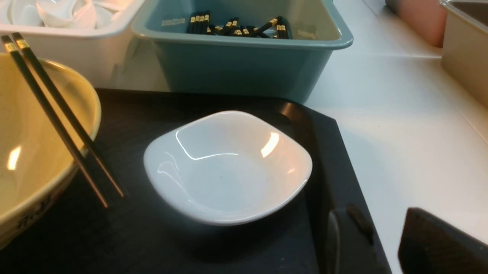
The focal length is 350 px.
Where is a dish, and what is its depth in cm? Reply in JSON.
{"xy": [229, 167], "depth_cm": 31.9}
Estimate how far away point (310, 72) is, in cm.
38.1
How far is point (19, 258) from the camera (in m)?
0.242
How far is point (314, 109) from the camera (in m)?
0.419
